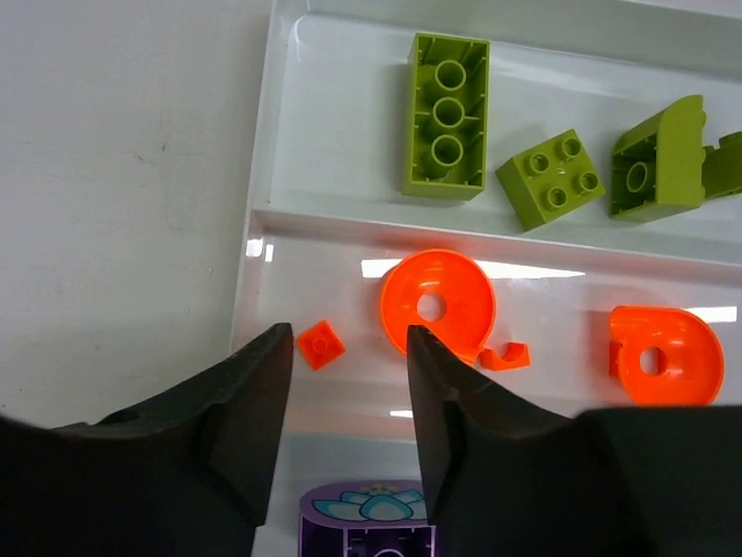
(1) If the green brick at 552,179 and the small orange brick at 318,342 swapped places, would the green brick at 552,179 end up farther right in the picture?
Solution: no
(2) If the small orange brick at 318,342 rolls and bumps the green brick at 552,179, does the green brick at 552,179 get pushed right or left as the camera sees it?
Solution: right
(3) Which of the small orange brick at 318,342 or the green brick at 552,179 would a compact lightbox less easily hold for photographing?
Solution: the green brick
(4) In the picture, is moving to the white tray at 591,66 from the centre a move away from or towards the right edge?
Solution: towards
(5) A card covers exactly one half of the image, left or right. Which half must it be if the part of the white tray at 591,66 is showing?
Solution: left
